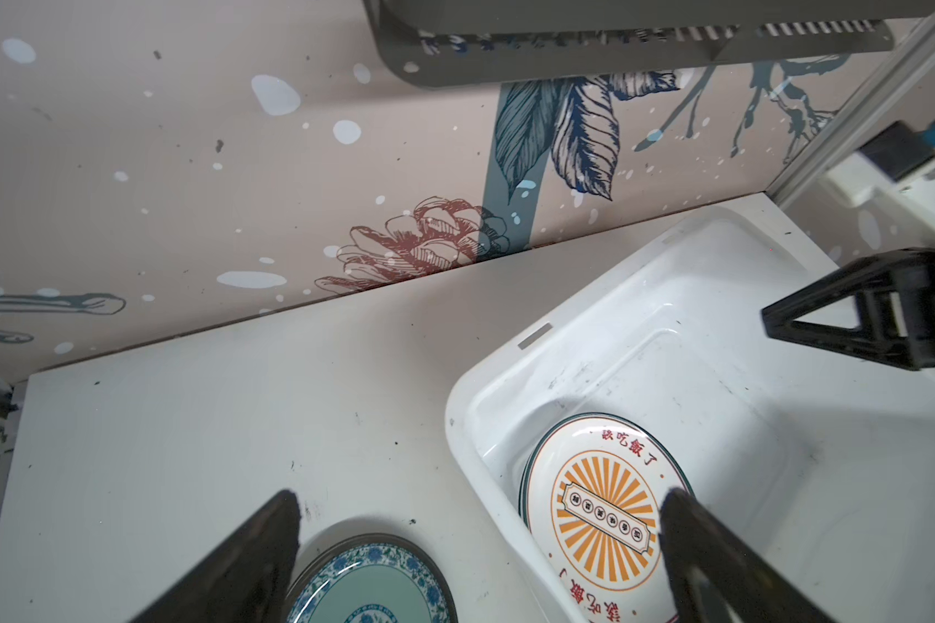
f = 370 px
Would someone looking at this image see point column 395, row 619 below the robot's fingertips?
yes
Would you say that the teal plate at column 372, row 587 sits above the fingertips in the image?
no
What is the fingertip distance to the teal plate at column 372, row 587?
0.309 m
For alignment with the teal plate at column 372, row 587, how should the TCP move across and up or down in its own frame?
left: 0.090 m; down: 0.270 m
